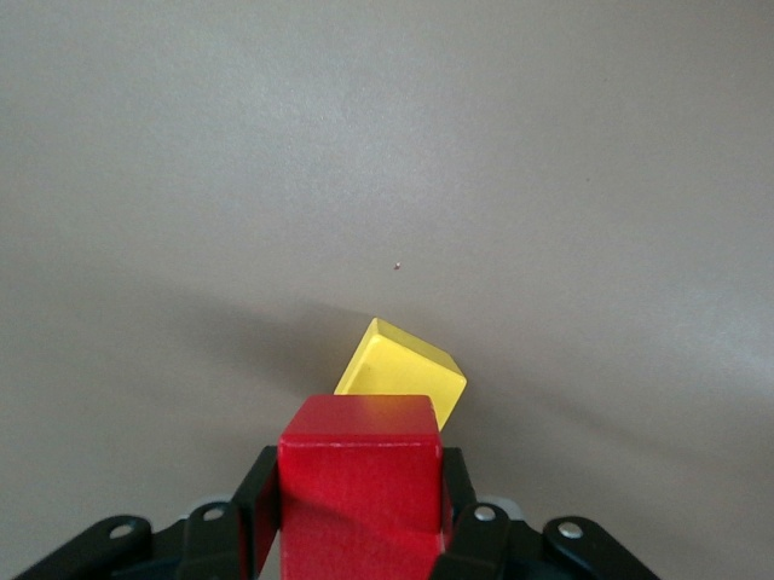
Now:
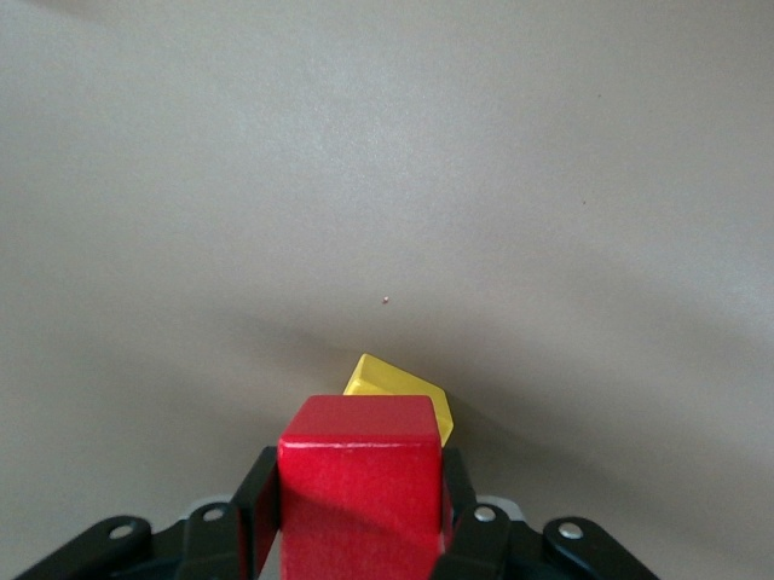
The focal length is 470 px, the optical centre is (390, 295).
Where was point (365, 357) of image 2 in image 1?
[376, 321]
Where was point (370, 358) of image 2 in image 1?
[381, 322]
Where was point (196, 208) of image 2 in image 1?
[212, 168]
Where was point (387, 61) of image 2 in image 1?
[407, 33]
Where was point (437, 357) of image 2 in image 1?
[444, 323]
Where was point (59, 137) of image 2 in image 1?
[73, 90]
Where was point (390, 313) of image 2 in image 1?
[400, 279]
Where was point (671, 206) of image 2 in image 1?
[667, 186]
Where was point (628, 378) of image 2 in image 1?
[622, 348]
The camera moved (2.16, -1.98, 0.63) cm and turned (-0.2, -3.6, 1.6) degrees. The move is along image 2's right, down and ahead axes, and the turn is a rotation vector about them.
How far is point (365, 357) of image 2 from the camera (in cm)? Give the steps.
In image 1: (376, 321)
Lens distortion: small
With the camera's turn undone = (376, 321) rotated by (0.2, 3.6, -1.6) degrees = (406, 319)
Disparity in x = 406 − 365 = 41 px
Pixels from centre = 406 − 390 = 16 px
Depth = (focal length × move right − pixels from centre × move ahead) / disparity = (470 × 2.16 − 16 × 0.63) / 41 = (1015.2 − 10.08) / 41 = 1005.12 / 41 = 24.5 cm
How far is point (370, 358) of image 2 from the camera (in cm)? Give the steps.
In image 1: (381, 322)
Lens distortion: small
With the camera's turn undone = (381, 322) rotated by (0.2, 3.6, -1.6) degrees = (411, 320)
Disparity in x = 411 − 370 = 41 px
Pixels from centre = 411 − 390 = 21 px
Depth = (focal length × move right − pixels from centre × move ahead) / disparity = (470 × 2.16 − 21 × 0.63) / 41 = (1015.2 − 13.23) / 41 = 1001.97 / 41 = 24.4 cm
